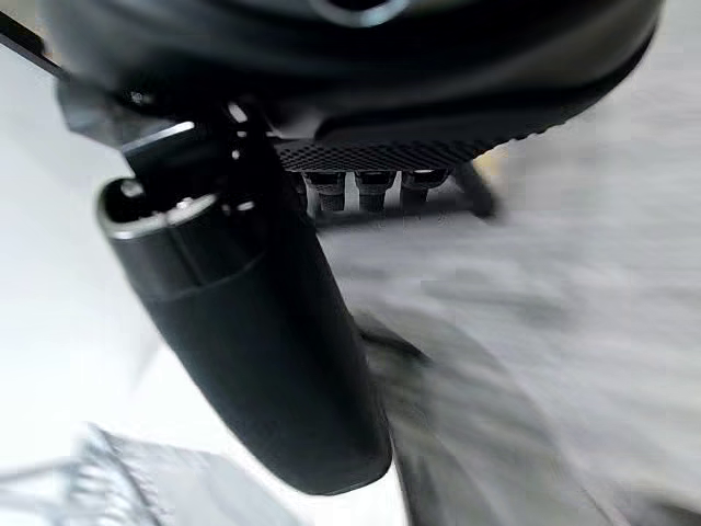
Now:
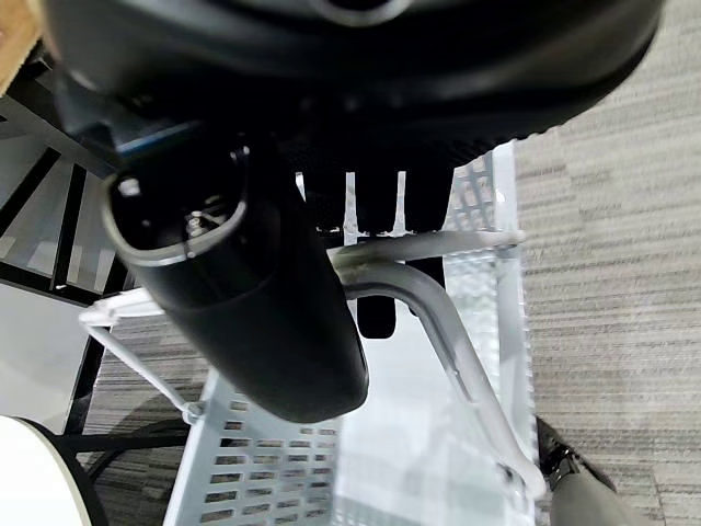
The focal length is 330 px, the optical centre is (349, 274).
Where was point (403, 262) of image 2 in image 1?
moved
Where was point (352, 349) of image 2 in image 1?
on the gripper
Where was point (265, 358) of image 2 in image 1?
on the gripper
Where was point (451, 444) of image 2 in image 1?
out of view
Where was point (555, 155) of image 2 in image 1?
out of view
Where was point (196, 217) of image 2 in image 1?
on the gripper
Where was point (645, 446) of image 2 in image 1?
out of view
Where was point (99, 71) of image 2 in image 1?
on the gripper
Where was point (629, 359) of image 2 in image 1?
out of view
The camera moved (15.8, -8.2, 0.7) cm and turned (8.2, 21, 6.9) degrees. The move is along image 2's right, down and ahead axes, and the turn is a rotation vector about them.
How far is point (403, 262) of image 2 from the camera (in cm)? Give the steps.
In image 1: it moved, so can't triangulate
Depth: about 9.6 cm
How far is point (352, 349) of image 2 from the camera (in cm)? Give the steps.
In image 1: it moves with the camera, so can't triangulate
Depth: about 7.4 cm
